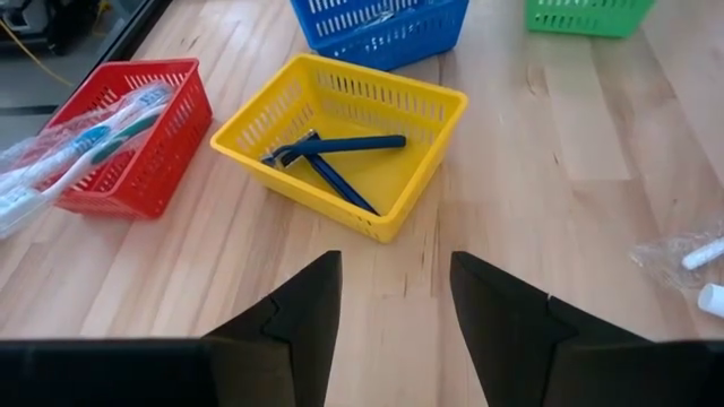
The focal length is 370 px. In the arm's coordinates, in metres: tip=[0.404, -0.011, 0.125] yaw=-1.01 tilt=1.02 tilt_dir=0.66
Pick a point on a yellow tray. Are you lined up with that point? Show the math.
Yellow tray: at (337, 97)
Spot straight below the gripper: (419, 376)
Gap right in the picture ~ -0.049 m
Gap up in the picture ~ 0.211 m
Picture right, in the arm's axes = (cos(yaw), sin(yaw)) = (cos(-1.01), sin(-1.01)) = (0.532, -0.847)
Picture up, in the arm's axes = (-sin(yaw), cos(yaw)) = (0.847, 0.532)
Move = gap right * picture right + gap up * picture up = -0.049 * (0.532, -0.847) + 0.211 * (0.847, 0.532) = (0.153, 0.154) m
New position = tip + move = (0.404, -0.011) + (0.153, 0.154) = (0.557, 0.143) m
Distance to move = sqrt(0.153**2 + 0.154**2) = 0.217 m
Lined up (within 0.02 m)? 0.217 >= 0.02, so no
